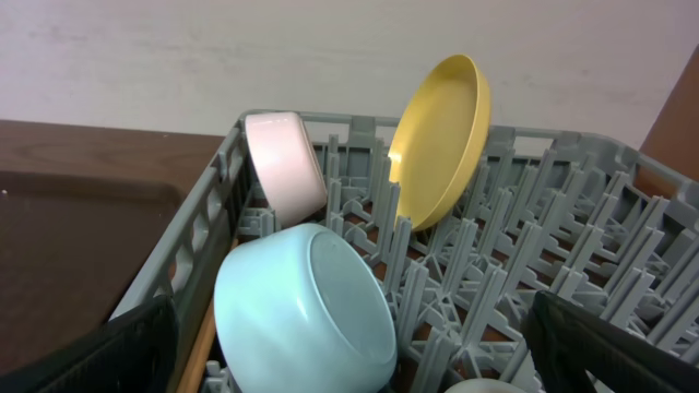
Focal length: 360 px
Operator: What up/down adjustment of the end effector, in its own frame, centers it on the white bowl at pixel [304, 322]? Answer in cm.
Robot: down 5.0 centimetres
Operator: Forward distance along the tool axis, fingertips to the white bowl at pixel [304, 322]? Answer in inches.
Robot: 2.1 inches
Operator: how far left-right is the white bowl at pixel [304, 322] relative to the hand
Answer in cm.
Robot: left 2.0 centimetres
